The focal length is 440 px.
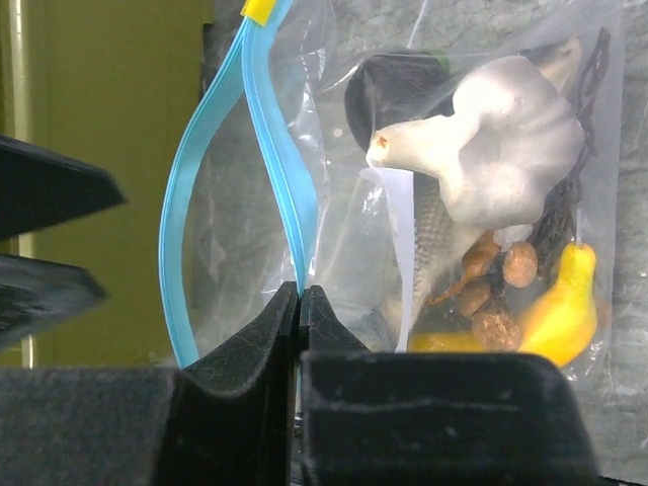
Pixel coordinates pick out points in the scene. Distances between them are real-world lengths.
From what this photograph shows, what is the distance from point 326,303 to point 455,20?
9.16 inches

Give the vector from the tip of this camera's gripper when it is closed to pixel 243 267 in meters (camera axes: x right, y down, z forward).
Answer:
(-0.060, 0.003, 0.218)

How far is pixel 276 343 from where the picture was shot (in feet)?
0.31

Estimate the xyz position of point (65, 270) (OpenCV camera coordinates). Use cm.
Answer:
(-7.1, 0.8, 11.9)

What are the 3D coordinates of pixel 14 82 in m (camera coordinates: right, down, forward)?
(-0.143, -0.074, 0.199)

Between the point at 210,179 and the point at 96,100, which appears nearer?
the point at 96,100

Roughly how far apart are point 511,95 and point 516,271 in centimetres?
9.5

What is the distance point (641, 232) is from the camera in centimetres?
25.1

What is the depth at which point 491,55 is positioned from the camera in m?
0.27

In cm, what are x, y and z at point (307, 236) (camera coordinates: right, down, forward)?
(-0.5, -0.2, 13.7)

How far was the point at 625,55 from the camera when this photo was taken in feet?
0.80

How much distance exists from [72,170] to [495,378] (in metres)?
0.16

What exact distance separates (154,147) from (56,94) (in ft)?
0.26

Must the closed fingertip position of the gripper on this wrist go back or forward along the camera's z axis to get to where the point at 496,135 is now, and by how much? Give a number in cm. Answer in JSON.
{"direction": "forward", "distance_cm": 5.0}

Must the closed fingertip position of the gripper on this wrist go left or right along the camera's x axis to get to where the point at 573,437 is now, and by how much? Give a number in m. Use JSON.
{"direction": "right", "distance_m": 0.025}

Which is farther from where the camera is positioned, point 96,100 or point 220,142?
point 220,142

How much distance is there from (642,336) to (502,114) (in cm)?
16.7

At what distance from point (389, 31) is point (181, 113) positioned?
156 mm

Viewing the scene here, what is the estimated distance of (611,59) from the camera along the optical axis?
9.68 inches

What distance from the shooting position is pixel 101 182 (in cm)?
15.6

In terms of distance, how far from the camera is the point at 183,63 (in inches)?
12.24

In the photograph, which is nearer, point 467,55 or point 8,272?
point 8,272

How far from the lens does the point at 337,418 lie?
3.1 centimetres

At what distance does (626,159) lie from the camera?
0.25 m

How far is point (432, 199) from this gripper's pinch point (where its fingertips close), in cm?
9.5

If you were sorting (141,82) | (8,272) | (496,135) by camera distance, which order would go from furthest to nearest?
(141,82) > (496,135) > (8,272)

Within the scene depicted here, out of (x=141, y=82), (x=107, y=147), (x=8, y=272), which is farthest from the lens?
(x=141, y=82)
